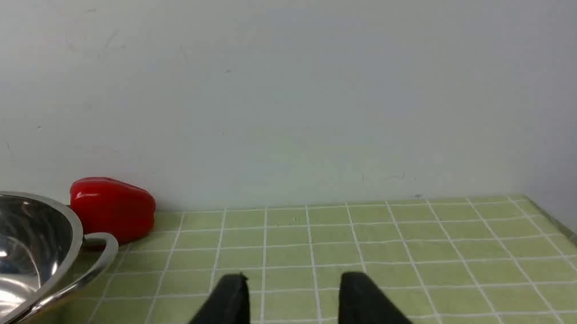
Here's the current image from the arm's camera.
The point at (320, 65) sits 0.516m from the camera.
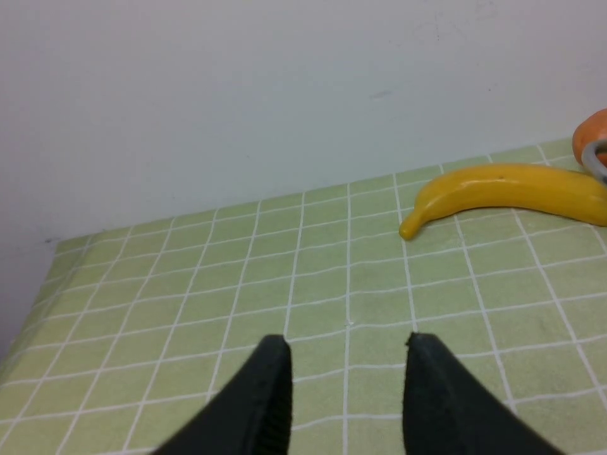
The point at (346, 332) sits 0.388m from the camera.
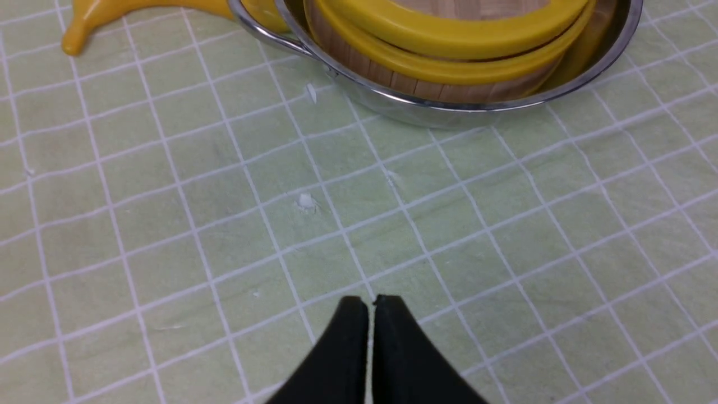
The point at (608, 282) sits 0.340m from the camera.
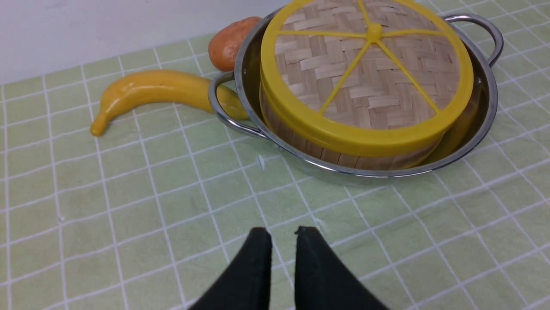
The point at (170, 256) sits 0.359m from the camera.
